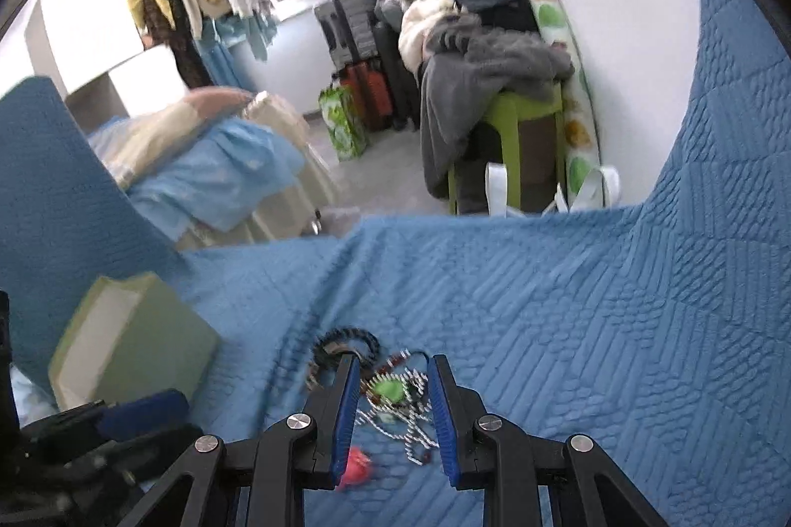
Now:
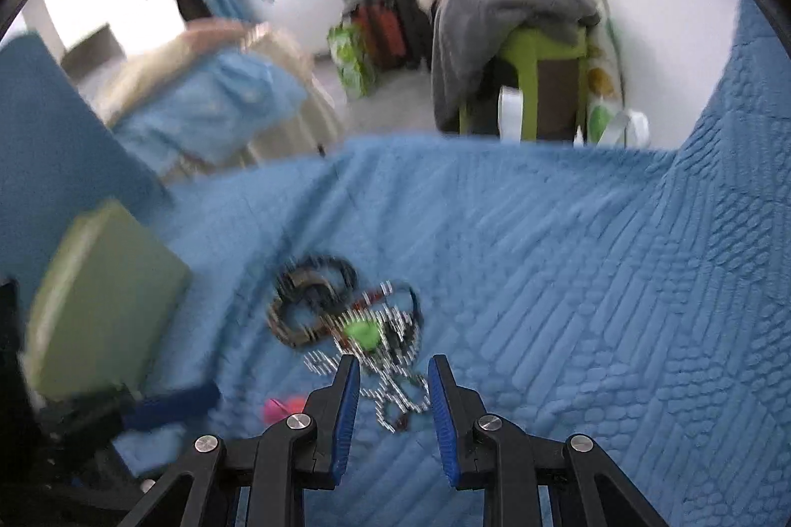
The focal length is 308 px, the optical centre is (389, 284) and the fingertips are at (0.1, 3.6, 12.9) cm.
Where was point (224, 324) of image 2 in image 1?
[262, 387]
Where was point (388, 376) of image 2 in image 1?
[413, 422]
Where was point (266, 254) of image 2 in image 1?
[296, 327]
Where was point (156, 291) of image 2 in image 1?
[191, 354]
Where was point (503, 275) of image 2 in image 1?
[497, 336]
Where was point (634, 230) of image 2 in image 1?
[606, 284]
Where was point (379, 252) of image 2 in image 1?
[395, 323]
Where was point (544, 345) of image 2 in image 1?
[534, 388]
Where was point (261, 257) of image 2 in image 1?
[291, 328]
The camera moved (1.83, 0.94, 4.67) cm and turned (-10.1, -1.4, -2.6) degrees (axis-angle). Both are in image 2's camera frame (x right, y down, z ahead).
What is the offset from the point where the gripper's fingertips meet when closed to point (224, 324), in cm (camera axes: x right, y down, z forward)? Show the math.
Match in image 1: (262, 387)
Lens distortion: too large to triangulate
Depth ~ 19.2 cm
Right of the camera ~ -11.6 cm
Down from the camera ~ 2.8 cm
From the fingertips = (right, down, depth) - fingertips = (-11.6, 2.8, 19.2) - (0.1, 3.6, 12.9) = (-11.7, -0.8, 6.3) cm
Would closing now pinch that exact spot? no
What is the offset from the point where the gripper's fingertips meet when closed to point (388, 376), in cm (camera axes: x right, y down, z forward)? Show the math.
Match in image 1: (413, 422)
Lens distortion: small
Without the rotation = (413, 422) rotated by (10.1, 1.4, 2.6) degrees = (414, 362)
Shift in x = 414 - 388 = 26 px
Pixels from centre = 414 - 389 = 25 px
Depth = (focal length * move right - pixels from centre * move ahead) / shift = (308 * 1.83 - 25 * 4.67) / 26 = (563.64 - 116.75) / 26 = 446.89 / 26 = 17.2 cm
Right of the camera ~ 0.0 cm
Down from the camera ~ 5.3 cm
From the fingertips = (right, down, depth) - fingertips = (0.0, 5.3, 17.2) - (0.1, 3.6, 12.9) = (-0.1, 1.7, 4.3) cm
Would closing now pinch that exact spot? no
